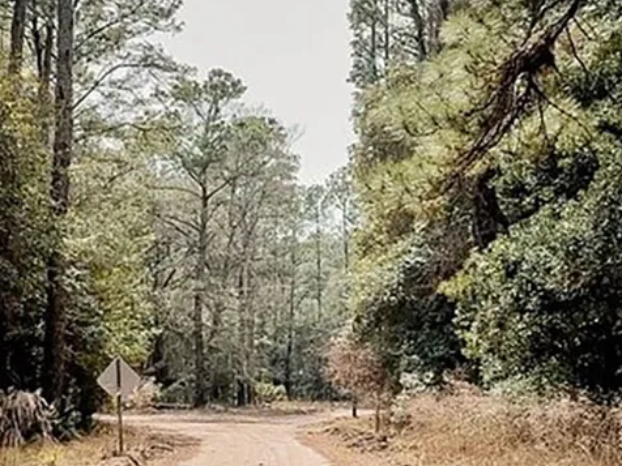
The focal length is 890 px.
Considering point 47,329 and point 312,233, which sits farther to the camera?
point 312,233

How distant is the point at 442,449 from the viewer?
1277cm

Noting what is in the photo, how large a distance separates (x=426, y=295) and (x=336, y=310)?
31.2 metres

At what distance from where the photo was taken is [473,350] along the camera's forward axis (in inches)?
586

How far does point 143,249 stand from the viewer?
25415 millimetres

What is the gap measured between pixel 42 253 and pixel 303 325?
37.9 meters

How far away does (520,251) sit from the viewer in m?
13.1

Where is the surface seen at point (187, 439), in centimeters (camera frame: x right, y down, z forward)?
(-276, 461, 1995)

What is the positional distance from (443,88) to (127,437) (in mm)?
13101

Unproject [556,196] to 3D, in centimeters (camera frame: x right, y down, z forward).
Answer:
(392, -59, 1428)

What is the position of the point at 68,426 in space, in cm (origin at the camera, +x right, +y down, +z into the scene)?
(-444, 354, 1634)

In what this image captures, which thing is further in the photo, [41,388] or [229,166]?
[229,166]

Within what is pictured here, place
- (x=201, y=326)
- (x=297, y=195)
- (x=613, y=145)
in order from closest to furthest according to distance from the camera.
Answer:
1. (x=613, y=145)
2. (x=201, y=326)
3. (x=297, y=195)

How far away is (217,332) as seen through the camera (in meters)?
37.9

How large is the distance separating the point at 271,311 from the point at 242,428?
23409mm

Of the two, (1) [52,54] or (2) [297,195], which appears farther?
(2) [297,195]

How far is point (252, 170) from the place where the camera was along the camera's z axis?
38.6 metres

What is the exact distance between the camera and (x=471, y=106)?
6.05 meters

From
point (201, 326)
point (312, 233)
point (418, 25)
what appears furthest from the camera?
point (312, 233)

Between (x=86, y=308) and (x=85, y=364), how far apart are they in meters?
1.21

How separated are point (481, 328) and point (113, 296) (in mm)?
8819

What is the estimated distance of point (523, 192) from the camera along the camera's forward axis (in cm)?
1518

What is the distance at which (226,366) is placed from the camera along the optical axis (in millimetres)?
40055
